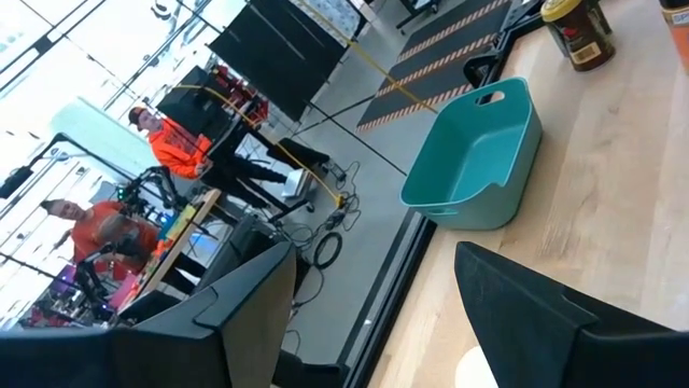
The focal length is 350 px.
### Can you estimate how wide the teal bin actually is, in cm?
16.0 centimetres.

